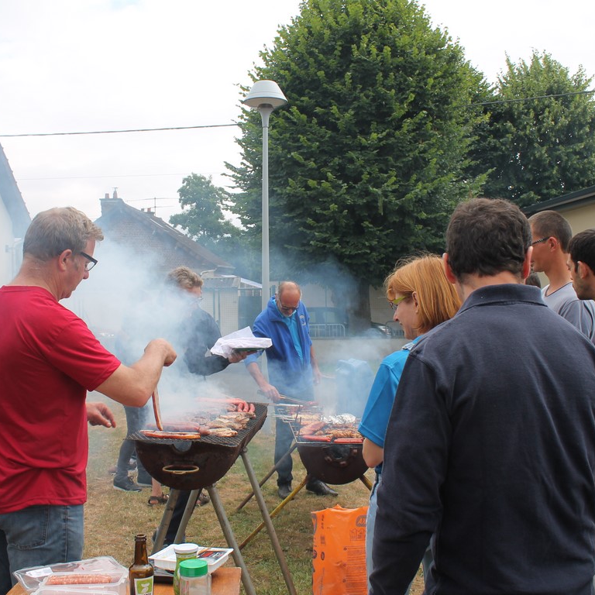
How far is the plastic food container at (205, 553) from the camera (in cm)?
267.0
